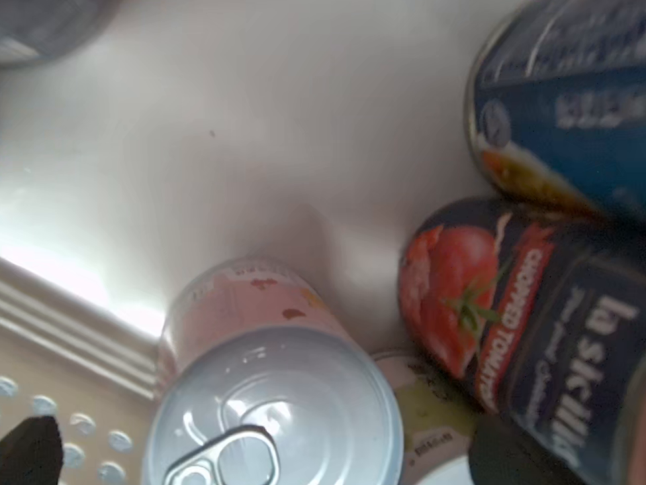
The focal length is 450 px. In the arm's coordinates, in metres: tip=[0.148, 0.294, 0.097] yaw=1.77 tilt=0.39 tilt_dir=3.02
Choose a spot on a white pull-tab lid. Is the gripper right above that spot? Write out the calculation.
White pull-tab lid: pixel (273, 453)
Going straight down, the gripper lands at: (250, 382)
Error right in the image ≈ 0.006 m
Error up in the image ≈ -0.019 m
Image right, in the arm's axes = (cos(yaw), sin(yaw)) = (cos(1.77), sin(1.77)) = (-0.198, 0.980)
Image up, in the arm's axes = (-sin(yaw), cos(yaw)) = (-0.980, -0.198)
Move = error right × image right + error up × image up = 0.006 × (-0.198, 0.980) + (-0.019) × (-0.980, -0.198) = (0.017, 0.010) m
New position = tip + move = (0.148, 0.294) + (0.017, 0.010) = (0.165, 0.304) m
Length of the move = √(0.017² + 0.010²) = 0.01972 m
Lined up (within 0.02 m)? 0.01972 < 0.02, so yes
